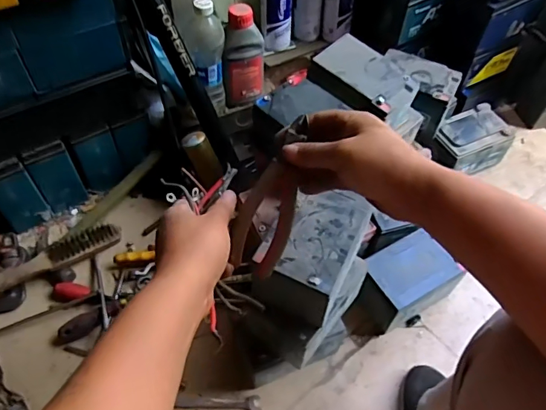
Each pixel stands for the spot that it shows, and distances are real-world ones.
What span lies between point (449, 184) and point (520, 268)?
0.071 meters

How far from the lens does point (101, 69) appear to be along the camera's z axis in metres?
0.764

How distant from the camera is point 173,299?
312 mm

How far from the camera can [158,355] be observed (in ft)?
0.928

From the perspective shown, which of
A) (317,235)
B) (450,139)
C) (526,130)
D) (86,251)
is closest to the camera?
(317,235)

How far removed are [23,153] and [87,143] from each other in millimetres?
110

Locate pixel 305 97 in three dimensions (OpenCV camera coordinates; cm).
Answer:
(4.9, -16.2, 70.7)

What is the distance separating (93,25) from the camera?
70.0 centimetres

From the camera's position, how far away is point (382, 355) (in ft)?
2.504

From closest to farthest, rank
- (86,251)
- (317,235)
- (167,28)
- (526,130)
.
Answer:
1. (317,235)
2. (167,28)
3. (86,251)
4. (526,130)

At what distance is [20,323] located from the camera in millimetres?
786

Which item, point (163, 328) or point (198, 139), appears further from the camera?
point (198, 139)

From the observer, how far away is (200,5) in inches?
29.23

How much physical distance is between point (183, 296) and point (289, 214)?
0.475ft

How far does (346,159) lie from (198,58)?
0.566 meters

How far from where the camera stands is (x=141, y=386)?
263 millimetres

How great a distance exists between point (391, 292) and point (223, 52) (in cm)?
49.0

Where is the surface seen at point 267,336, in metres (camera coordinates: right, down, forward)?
(-0.009, 0.185, 0.657)

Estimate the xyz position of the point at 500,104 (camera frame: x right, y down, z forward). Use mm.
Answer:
(556, -245, 1162)

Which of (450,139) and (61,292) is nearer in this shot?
(61,292)

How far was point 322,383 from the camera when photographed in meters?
0.739

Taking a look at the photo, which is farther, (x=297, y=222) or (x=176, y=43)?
(x=176, y=43)

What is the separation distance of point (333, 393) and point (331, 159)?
48.7 centimetres
